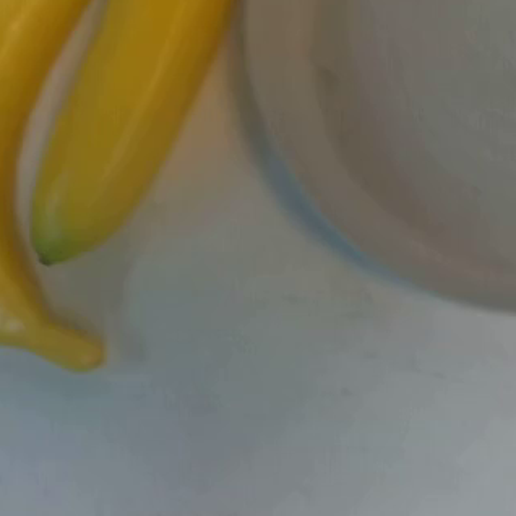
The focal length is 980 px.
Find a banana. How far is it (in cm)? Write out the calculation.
Pixel: (166, 18)
Edge pixels: (73, 87), (179, 130)
Apparent span = sqrt((179 - 73)^2 + (130 - 87)^2) = 114 px
Physical span: about 3.7 cm
Distance from the camera = focal length * physical span / apparent span = 980 * 3.7 / 114 = 31.8 cm
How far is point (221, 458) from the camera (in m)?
0.33
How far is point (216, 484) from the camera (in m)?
0.33
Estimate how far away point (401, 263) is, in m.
0.30
